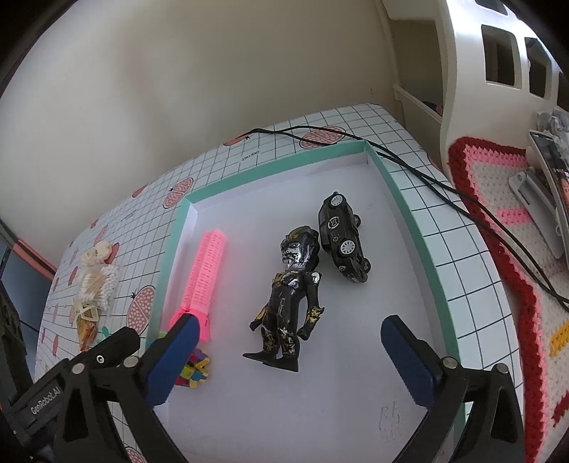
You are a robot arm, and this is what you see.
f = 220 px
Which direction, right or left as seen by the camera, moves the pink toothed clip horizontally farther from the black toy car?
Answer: Left
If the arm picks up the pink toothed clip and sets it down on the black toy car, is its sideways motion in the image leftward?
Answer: No
